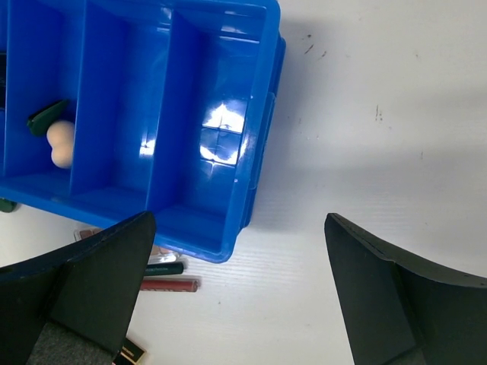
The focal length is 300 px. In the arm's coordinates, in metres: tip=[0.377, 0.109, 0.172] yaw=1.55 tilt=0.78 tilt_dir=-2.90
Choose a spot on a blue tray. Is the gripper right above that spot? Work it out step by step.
Blue tray: at (170, 81)
Where the gripper would land: (283, 181)
Offset right in the image ≈ -0.091 m
Offset up in the image ≈ 0.089 m
Image right, in the arm's axes = (cos(yaw), sin(yaw)) = (cos(1.55), sin(1.55)) = (0.021, 1.000)
Image up, in the arm's axes = (-sin(yaw), cos(yaw)) = (-1.000, 0.021)
Move = offset right × image right + offset up × image up = -0.091 × (0.021, 1.000) + 0.089 × (-1.000, 0.021) = (-0.091, -0.089) m
New position = tip + move = (0.377, 0.109) + (-0.091, -0.089) = (0.286, 0.020) m
Distance to move = √((-0.091)² + (-0.089)²) = 0.127 m
Lined up (within 0.02 m)? 0.127 ≥ 0.02, so no
